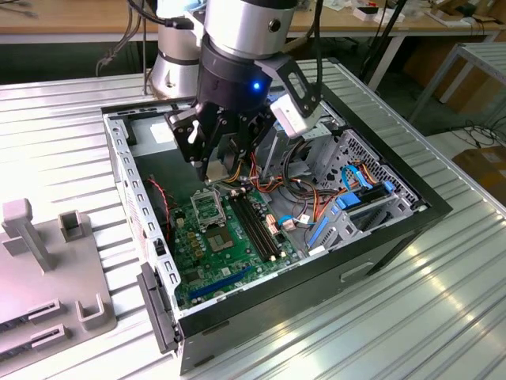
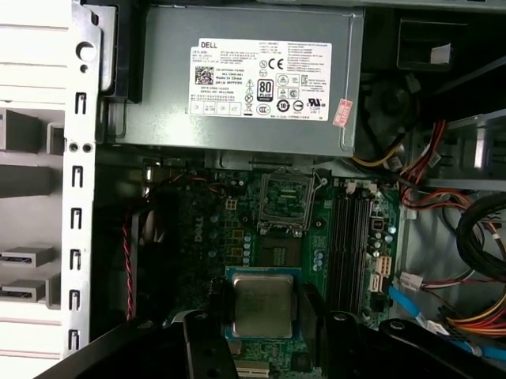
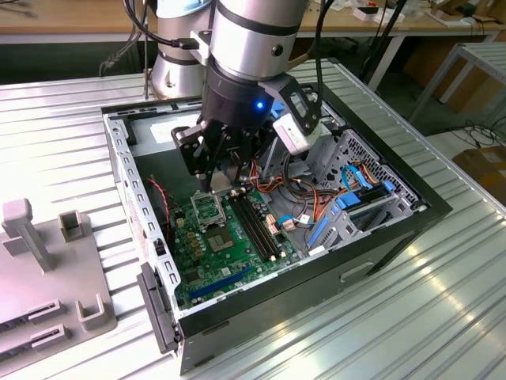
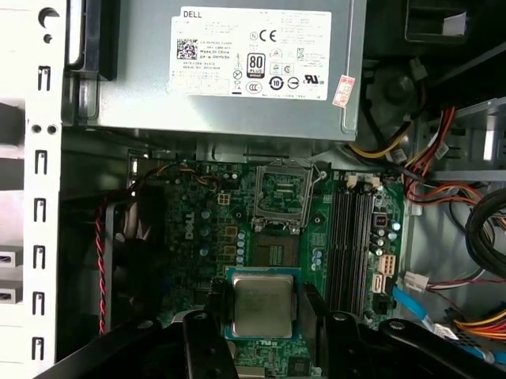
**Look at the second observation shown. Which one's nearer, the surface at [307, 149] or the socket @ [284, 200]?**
the surface at [307, 149]

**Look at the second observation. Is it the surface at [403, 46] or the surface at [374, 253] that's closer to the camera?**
the surface at [403, 46]

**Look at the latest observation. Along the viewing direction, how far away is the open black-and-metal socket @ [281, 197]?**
29.7 centimeters

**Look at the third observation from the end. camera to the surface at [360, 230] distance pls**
31.3 centimeters

